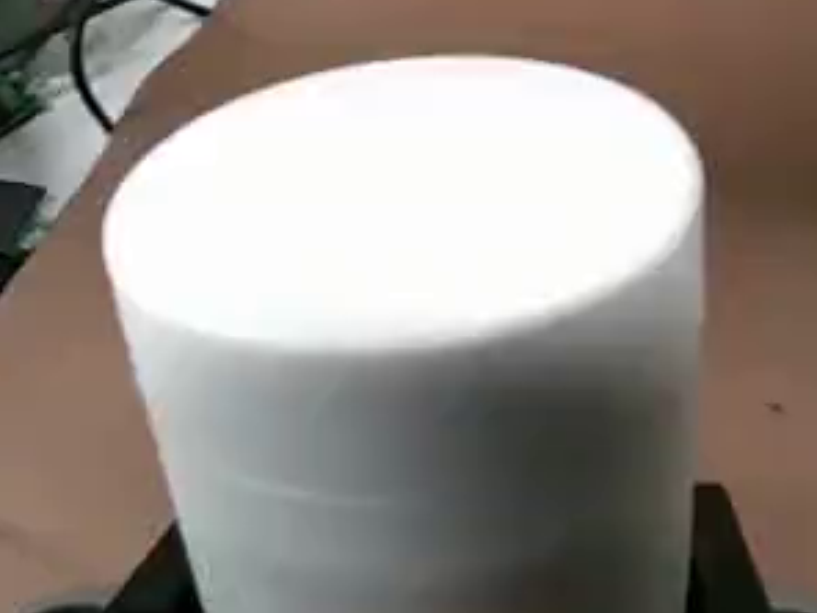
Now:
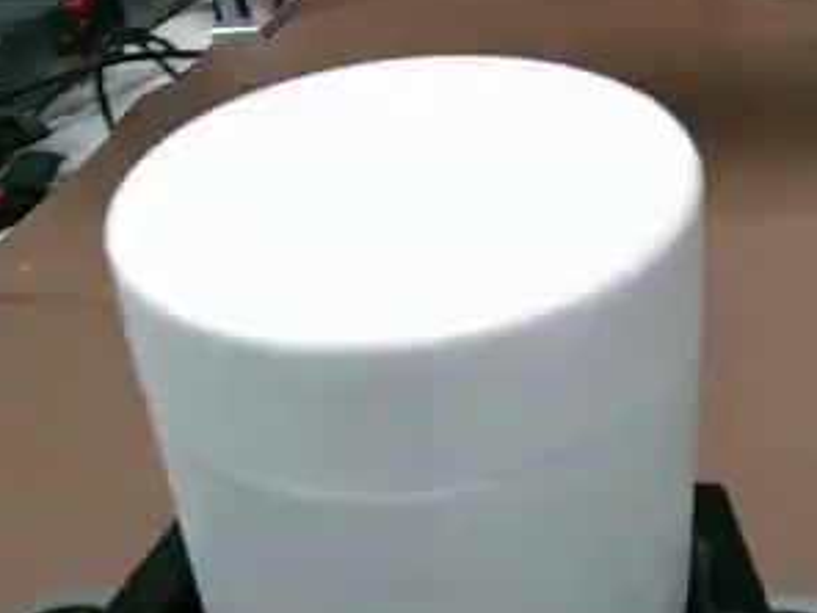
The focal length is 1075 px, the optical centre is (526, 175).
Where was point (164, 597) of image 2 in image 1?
on the gripper
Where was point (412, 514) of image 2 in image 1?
moved
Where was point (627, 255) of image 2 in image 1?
moved
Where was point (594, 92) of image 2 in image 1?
moved
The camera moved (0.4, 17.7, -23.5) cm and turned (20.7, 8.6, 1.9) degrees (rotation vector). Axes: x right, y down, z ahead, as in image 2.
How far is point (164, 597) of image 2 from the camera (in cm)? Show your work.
Same point in image 1: it moves with the camera, so can't triangulate
Estimated depth ≈ 11.5 cm
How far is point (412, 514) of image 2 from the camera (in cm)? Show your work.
Same point in image 1: it moved, so can't triangulate
Estimated depth ≈ 9.0 cm
